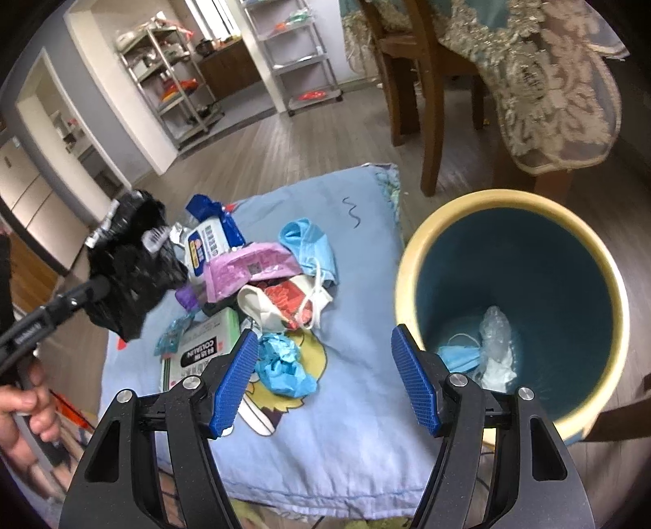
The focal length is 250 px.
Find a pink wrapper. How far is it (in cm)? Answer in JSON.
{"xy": [244, 268], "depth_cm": 25.2}
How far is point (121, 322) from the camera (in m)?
0.156
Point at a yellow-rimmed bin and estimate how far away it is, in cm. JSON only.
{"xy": [410, 261], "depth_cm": 21.5}
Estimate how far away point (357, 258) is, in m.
0.270
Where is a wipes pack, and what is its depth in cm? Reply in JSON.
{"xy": [203, 243], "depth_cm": 28.5}
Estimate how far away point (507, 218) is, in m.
0.231
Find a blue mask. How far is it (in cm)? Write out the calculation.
Position in the image: (310, 243)
Edge pixels: (290, 222), (337, 283)
Apparent span = sqrt((337 - 290)^2 + (283 - 222)^2) = 77 px
Physical span ≈ 8.3 cm
Distance = focal length * physical span / apparent span = 250 * 8.3 / 77 = 26.9 cm
